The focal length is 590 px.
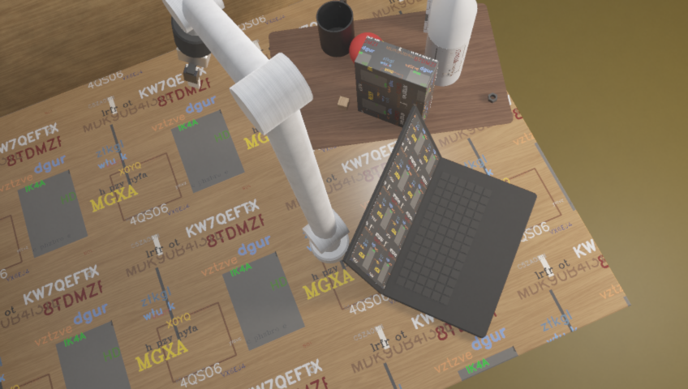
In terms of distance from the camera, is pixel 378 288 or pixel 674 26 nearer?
pixel 378 288

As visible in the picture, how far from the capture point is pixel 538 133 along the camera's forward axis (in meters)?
2.149

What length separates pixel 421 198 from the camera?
4.036 ft

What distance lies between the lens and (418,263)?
1201 mm

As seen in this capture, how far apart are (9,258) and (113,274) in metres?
0.237

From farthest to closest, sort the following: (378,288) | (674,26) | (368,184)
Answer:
(674,26), (368,184), (378,288)

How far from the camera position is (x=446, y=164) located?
1.265 meters

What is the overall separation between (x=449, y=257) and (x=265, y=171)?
43.9 centimetres

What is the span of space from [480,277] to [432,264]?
10.1 centimetres

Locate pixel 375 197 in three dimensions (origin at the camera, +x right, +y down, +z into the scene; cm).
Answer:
(5.6, 0.5, 105.6)

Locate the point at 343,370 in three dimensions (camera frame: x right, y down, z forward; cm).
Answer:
(-0.1, 34.8, 115.4)

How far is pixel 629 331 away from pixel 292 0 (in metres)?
1.521

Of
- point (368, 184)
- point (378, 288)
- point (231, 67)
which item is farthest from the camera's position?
point (368, 184)

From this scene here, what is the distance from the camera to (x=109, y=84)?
138.7cm

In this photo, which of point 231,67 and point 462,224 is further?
point 462,224

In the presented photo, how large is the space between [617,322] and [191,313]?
1421 millimetres

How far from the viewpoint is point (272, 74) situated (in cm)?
62.0

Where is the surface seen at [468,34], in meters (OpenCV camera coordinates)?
(0.248, -0.320, 1.167)

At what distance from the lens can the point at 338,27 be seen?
1.396 m

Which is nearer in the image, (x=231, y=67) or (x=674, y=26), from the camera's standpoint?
(x=231, y=67)

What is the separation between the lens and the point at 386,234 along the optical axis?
1131mm

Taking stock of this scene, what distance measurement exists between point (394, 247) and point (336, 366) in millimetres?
263

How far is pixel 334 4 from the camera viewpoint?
131.4cm
